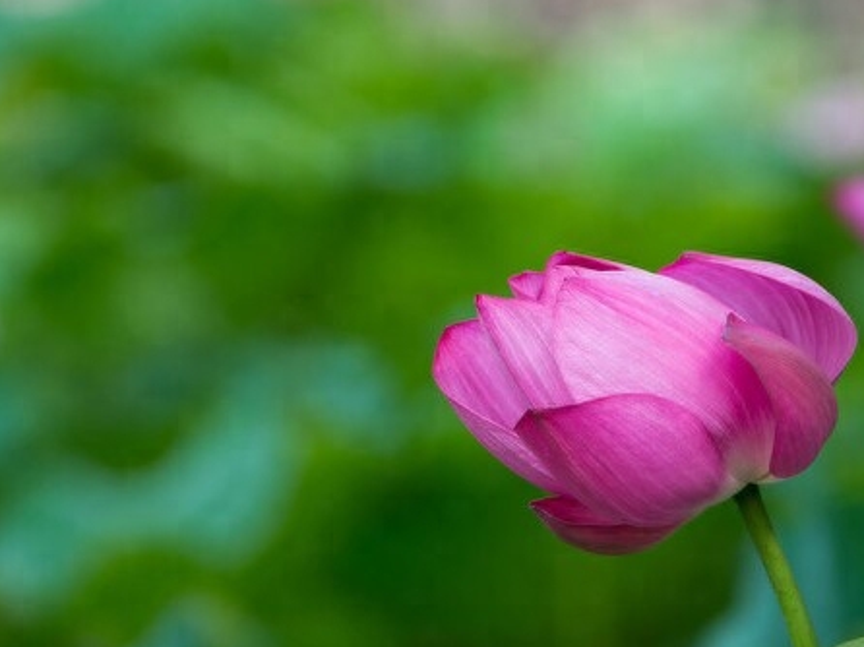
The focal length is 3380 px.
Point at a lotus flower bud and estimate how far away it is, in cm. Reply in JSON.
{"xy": [648, 386], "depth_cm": 105.8}
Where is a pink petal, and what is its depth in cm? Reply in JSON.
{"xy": [661, 357], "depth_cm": 105.4}
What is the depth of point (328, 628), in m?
2.010
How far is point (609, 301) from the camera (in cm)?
105.7
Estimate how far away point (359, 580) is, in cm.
205.9
